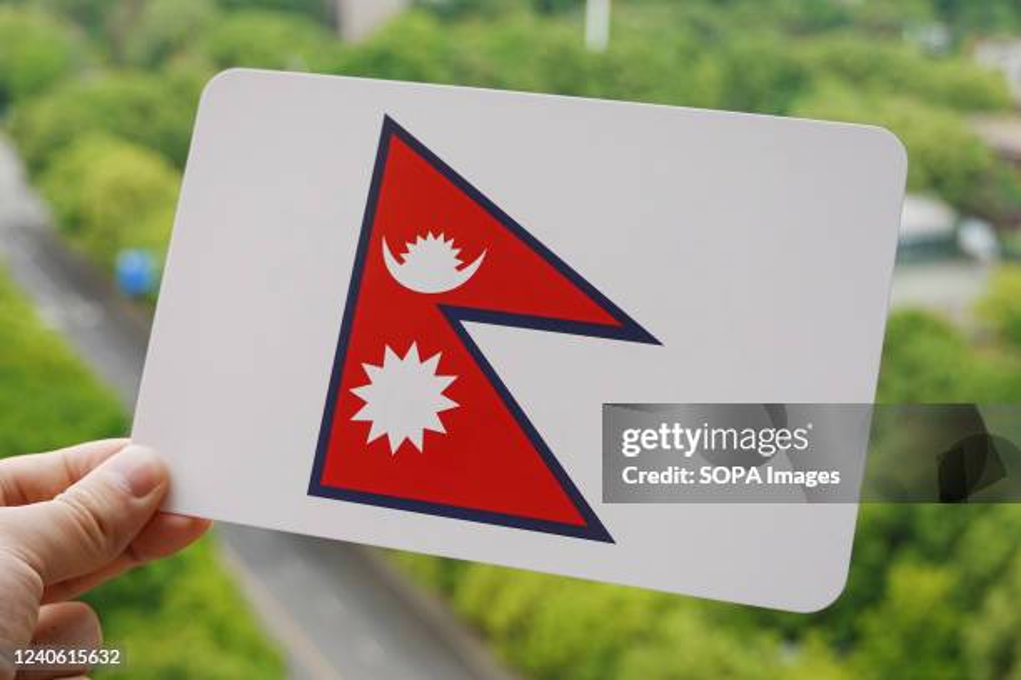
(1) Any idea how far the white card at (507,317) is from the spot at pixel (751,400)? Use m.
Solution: roughly 0.074 metres
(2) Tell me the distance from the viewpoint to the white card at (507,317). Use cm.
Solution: 51.3 centimetres.
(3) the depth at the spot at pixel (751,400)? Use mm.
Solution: Roughly 501 millimetres.
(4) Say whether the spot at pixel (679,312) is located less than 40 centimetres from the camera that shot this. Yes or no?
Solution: no
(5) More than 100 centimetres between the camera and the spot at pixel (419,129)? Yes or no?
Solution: no
